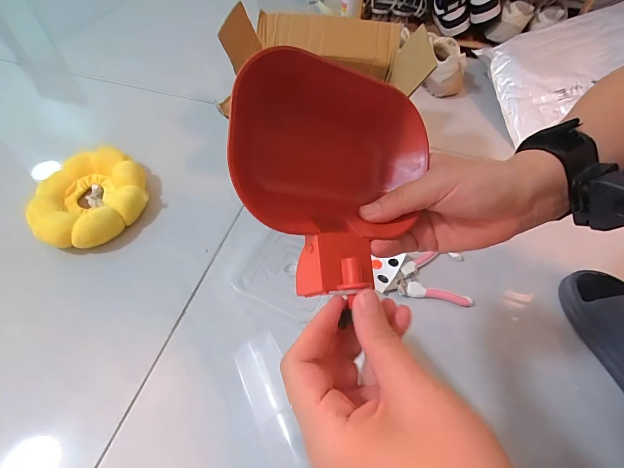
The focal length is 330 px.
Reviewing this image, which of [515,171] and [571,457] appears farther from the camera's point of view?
[571,457]

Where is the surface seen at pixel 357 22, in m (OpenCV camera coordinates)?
(0.088, -0.407, 0.639)

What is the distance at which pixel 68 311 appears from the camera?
514 millimetres

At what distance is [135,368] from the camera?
46.0 cm

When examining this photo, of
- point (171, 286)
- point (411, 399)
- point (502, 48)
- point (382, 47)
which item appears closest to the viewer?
point (411, 399)

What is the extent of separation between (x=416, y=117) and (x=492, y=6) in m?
0.926

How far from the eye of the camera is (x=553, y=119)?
0.751 m

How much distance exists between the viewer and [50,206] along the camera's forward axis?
1.878ft

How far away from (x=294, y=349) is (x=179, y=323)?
0.394 metres

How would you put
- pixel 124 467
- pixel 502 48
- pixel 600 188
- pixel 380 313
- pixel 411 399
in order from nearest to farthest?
pixel 411 399
pixel 380 313
pixel 600 188
pixel 124 467
pixel 502 48

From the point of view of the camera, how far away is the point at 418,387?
14.3cm

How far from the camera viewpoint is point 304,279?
0.644ft

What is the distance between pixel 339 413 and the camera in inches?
5.52

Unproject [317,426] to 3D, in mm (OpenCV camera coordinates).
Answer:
(2, 80, 138)

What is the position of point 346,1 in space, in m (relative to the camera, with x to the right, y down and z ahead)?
(0.107, -0.731, 1.042)

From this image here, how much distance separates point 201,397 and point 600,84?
0.551 meters

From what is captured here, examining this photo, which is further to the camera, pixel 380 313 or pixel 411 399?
pixel 380 313

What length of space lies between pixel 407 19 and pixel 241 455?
115.4 centimetres

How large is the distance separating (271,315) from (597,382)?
0.463 m

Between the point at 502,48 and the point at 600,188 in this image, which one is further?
the point at 502,48

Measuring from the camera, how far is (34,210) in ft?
1.893

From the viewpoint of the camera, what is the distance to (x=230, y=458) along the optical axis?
1.332 ft

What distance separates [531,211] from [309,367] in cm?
18.5
